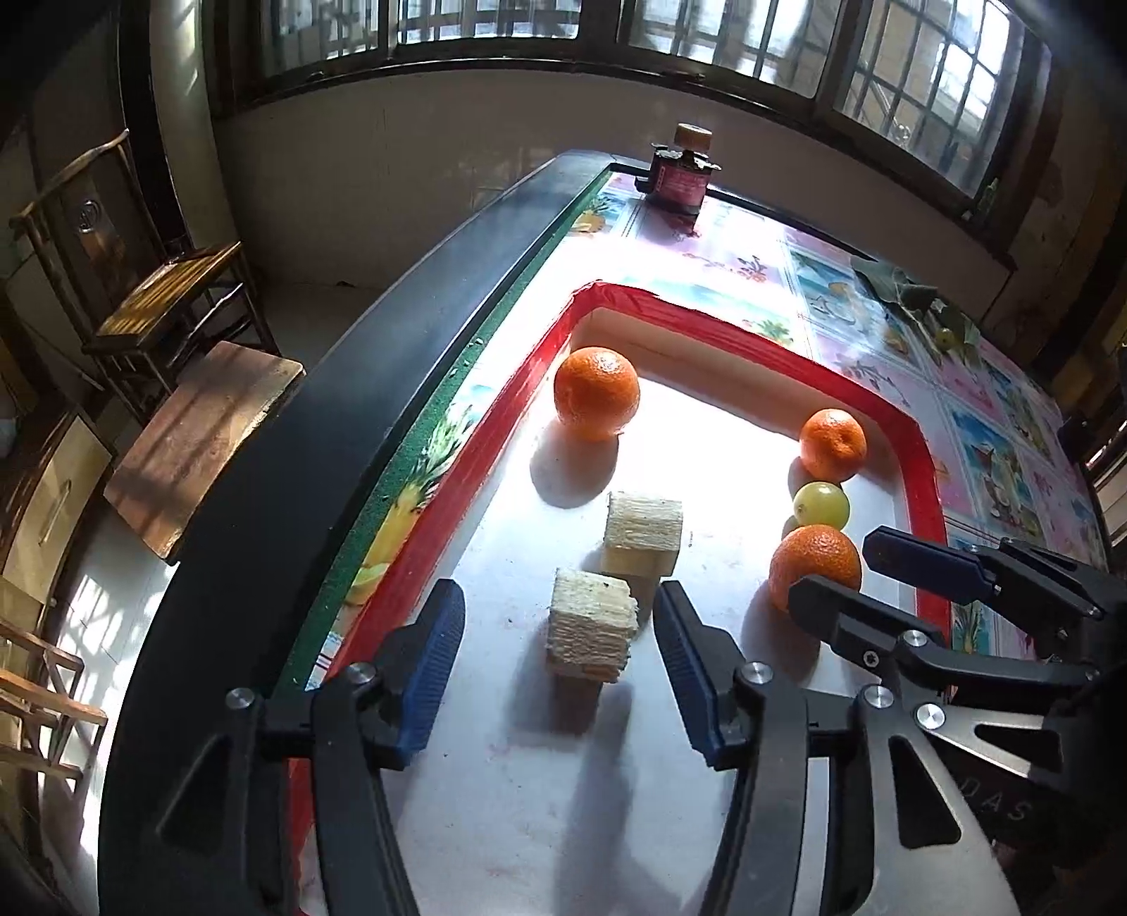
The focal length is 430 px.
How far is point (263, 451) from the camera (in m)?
0.16
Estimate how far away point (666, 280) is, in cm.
27.3
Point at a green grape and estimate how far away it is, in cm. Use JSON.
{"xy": [822, 504], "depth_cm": 15.2}
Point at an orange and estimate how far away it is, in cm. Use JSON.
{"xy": [813, 560], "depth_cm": 12.5}
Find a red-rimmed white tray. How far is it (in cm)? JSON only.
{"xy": [922, 452], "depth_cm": 17.3}
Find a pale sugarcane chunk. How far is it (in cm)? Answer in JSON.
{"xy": [589, 626], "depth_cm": 11.3}
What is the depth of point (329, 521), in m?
0.15
